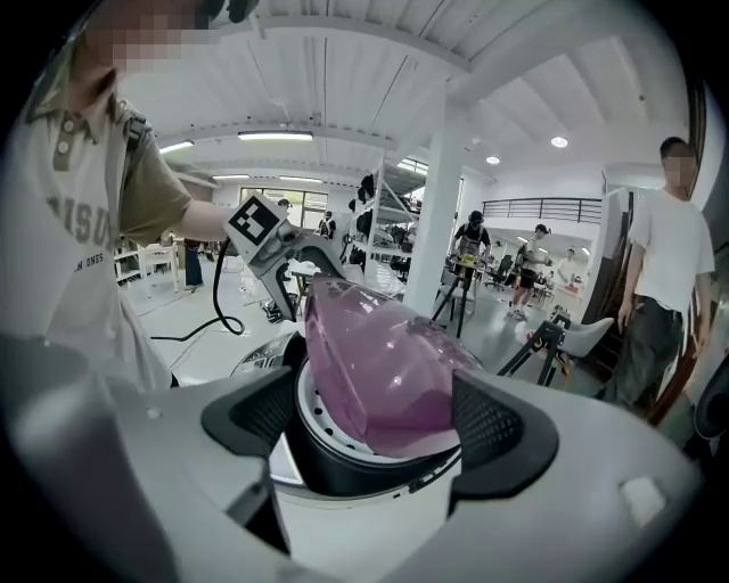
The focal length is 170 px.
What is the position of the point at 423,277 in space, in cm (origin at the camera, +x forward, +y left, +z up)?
(153.0, -49.7, 8.8)

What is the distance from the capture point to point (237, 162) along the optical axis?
3.39 meters

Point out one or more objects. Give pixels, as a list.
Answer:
- person (666, 285)
- lid (376, 364)

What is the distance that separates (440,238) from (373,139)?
227.2 centimetres

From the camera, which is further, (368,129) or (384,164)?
(368,129)

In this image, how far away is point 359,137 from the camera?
7.494 ft

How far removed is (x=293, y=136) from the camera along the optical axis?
1.87 m

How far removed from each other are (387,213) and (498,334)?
7.046 ft

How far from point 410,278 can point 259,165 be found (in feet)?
16.52

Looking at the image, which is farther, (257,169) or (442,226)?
(257,169)

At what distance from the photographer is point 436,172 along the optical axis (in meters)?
1.26

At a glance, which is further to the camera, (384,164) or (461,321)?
(461,321)

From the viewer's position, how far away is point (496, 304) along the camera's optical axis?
319.1 centimetres

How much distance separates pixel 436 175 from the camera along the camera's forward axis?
126.4cm

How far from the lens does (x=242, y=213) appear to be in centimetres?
18.1

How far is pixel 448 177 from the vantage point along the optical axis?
126.8 cm

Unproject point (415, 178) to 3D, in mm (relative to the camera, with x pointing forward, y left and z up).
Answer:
(1607, -488, 1152)

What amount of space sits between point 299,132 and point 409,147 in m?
1.62
